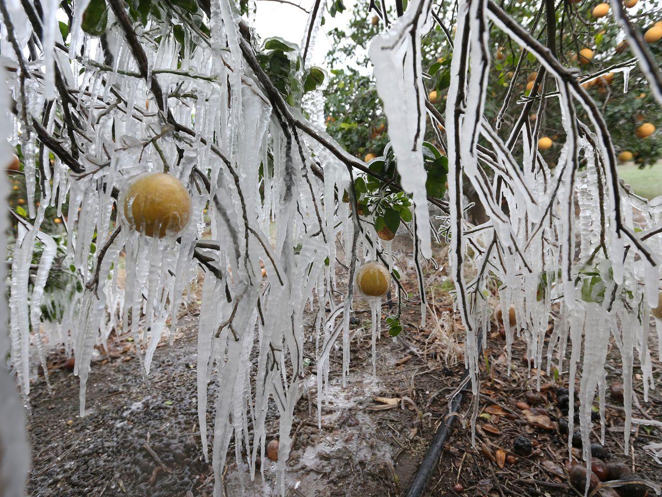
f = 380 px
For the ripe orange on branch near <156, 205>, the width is 7.8 cm.
